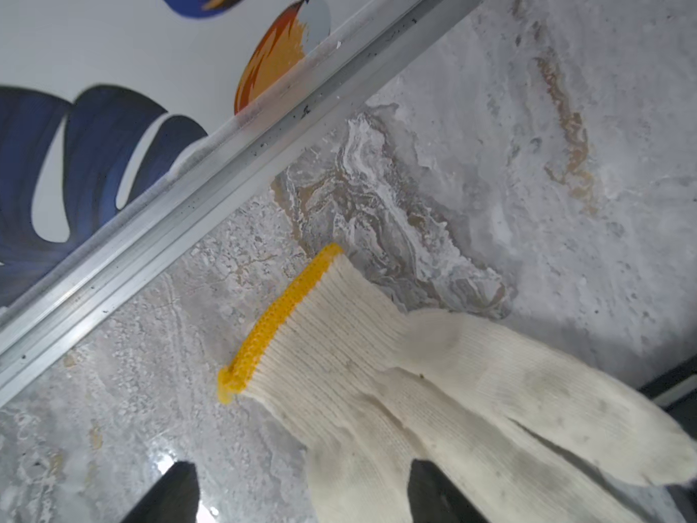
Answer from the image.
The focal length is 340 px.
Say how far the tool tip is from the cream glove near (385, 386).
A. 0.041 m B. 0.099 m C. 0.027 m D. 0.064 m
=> D. 0.064 m
